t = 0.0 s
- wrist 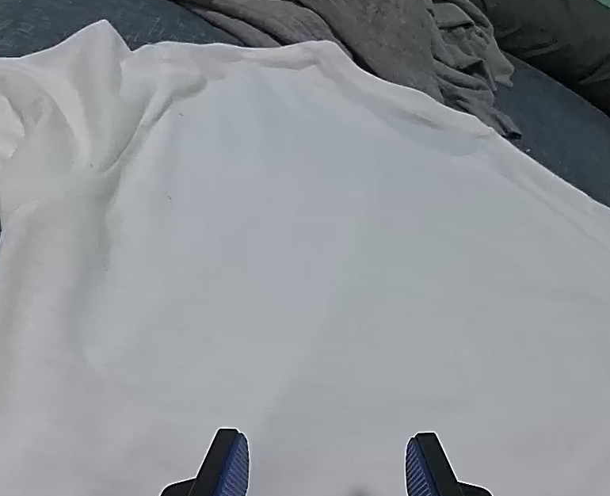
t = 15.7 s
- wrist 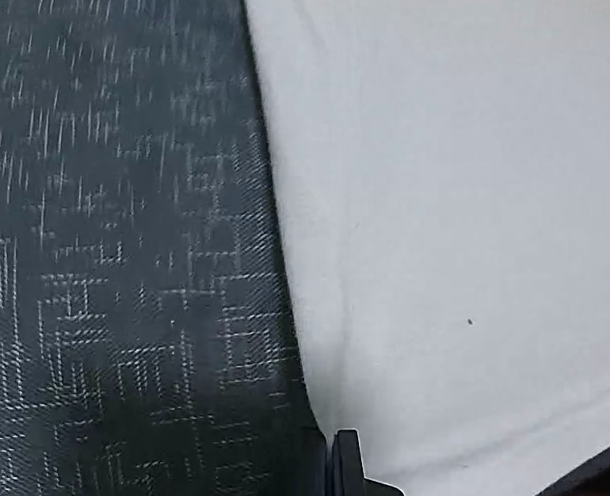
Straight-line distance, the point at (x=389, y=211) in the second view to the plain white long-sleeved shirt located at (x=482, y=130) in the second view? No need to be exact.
7 cm
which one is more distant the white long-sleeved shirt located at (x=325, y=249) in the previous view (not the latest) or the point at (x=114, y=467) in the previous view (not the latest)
The white long-sleeved shirt located at (x=325, y=249) in the previous view (not the latest)
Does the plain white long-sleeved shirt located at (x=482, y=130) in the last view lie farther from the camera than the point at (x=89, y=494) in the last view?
Yes
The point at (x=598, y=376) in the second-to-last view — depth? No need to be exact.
25 cm
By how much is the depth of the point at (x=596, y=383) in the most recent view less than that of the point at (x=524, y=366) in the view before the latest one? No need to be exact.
5 cm
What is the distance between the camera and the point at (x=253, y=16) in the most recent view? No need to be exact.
19 cm
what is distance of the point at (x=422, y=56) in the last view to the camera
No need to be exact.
22 cm
